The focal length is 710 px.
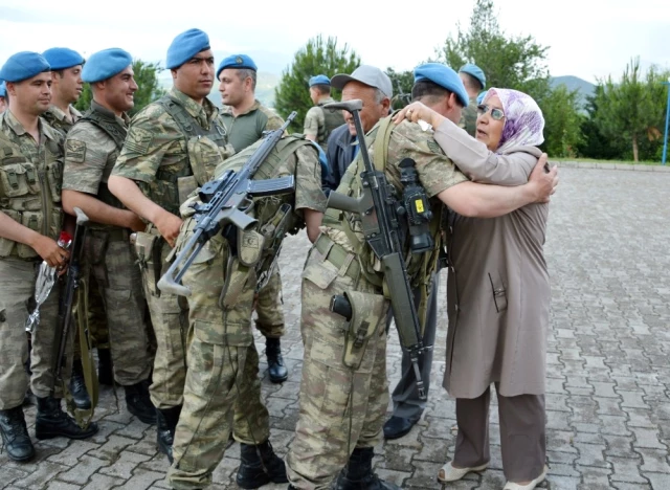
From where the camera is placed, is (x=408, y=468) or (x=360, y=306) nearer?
(x=360, y=306)

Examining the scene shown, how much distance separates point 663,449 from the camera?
12.3 feet

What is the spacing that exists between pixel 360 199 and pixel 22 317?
212cm

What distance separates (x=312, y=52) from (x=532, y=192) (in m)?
23.7

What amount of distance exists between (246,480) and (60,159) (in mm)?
2023

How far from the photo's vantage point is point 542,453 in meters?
3.25

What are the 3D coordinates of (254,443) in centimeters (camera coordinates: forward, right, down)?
(334, -38, 93)

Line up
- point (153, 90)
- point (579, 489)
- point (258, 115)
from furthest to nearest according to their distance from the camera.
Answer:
point (153, 90), point (258, 115), point (579, 489)

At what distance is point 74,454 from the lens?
3730 millimetres

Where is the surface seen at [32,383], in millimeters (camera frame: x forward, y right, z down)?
(3912, -1668, 766)

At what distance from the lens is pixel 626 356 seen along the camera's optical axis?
5270 millimetres

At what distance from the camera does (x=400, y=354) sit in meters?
5.30

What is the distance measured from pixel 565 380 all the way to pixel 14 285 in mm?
3486

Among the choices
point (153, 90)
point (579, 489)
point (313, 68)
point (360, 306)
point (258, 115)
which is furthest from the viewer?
point (313, 68)

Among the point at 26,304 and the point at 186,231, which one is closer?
the point at 186,231

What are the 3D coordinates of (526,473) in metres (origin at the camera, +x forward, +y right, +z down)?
(3.23, 0.87, 1.04)

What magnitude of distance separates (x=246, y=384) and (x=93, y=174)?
150 centimetres

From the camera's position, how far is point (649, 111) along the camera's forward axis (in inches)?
1001

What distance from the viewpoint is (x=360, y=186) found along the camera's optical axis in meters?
2.79

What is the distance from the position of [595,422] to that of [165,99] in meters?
3.00

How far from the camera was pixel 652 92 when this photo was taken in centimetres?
2562

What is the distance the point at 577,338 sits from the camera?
18.7 feet

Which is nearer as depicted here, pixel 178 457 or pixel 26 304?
pixel 178 457
